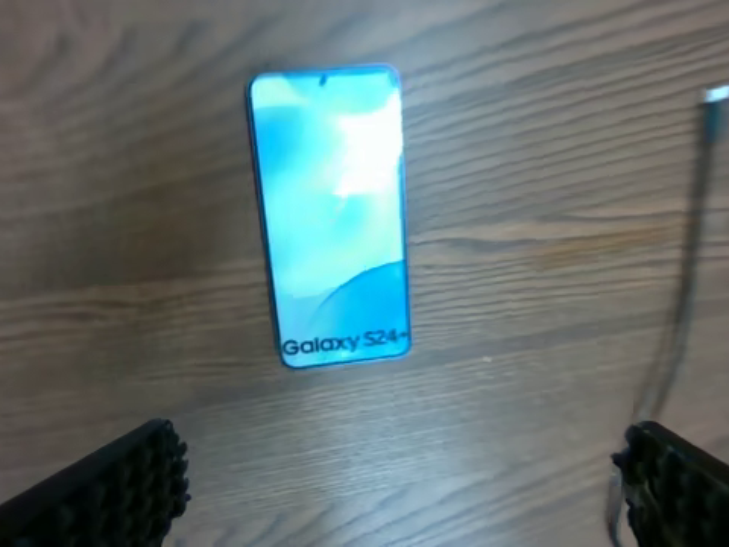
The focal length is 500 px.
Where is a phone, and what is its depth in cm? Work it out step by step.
Position in the image: (324, 113)
Edges: (322, 70), (345, 361)
Size in the image = sqrt((345 - 322)^2 + (361 - 70)^2) = 292 px
Real size: about 15.6 cm
Distance = focal length * real size / size in the image = 500 * 15.6 / 292 = 26.7 cm
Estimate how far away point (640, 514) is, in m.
0.09
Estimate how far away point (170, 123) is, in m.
0.25
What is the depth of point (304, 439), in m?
0.30
